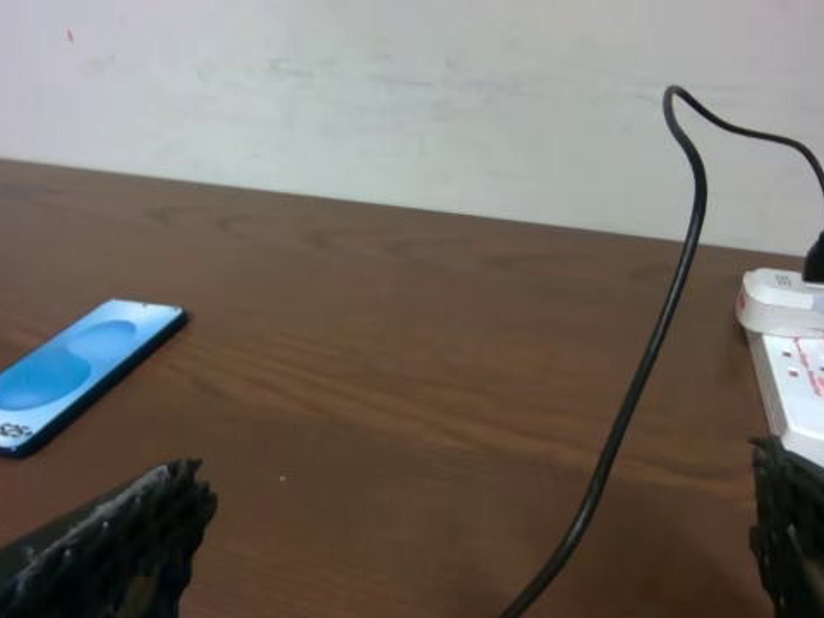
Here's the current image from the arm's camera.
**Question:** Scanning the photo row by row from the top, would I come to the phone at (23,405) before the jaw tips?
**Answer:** Yes.

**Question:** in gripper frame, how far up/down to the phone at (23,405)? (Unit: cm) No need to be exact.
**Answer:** down: 13

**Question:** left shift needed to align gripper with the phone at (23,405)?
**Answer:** Yes.

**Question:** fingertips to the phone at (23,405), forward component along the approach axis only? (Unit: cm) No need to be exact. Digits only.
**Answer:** 21

